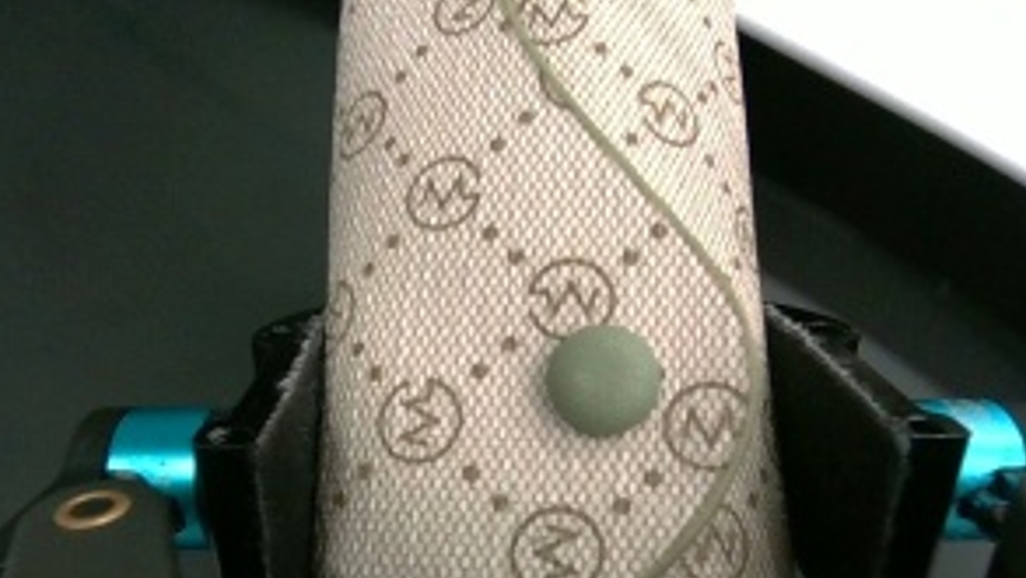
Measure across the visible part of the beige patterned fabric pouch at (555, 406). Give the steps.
Actual span: about 4.8 cm
Edges: (323, 406), (768, 406)
Span in pixels = 768 - 323 = 445 px
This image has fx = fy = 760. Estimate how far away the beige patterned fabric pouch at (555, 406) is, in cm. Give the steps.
Depth = focal length * actual span / span in pixels = 760 * 4.8 / 445 = 8.2 cm
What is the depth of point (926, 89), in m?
0.130
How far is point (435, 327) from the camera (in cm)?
8.2
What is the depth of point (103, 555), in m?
0.061
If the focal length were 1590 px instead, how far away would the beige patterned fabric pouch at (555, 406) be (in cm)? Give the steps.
Depth = focal length * actual span / span in pixels = 1590 * 4.8 / 445 = 17.2 cm
